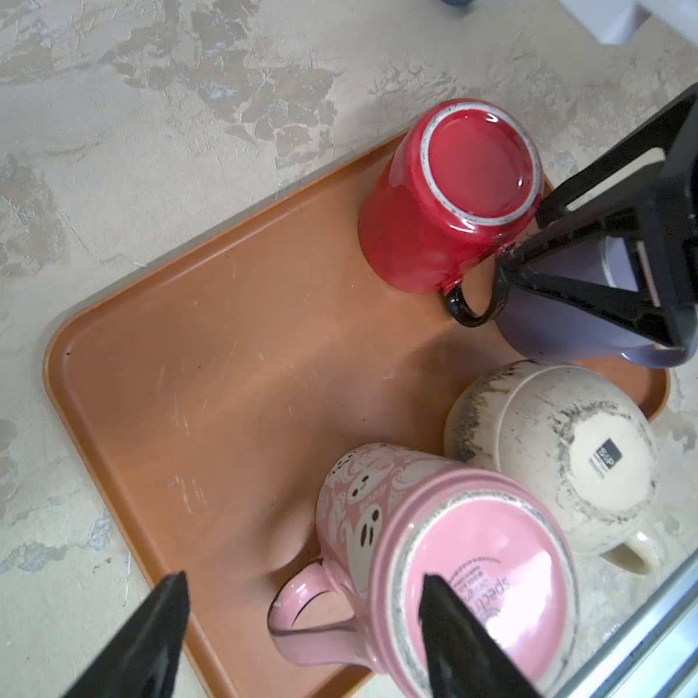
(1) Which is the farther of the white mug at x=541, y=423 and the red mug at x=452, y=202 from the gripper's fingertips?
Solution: the red mug
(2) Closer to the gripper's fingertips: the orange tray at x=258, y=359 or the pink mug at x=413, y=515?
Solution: the pink mug
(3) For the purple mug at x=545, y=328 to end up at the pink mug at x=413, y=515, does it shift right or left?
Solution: left
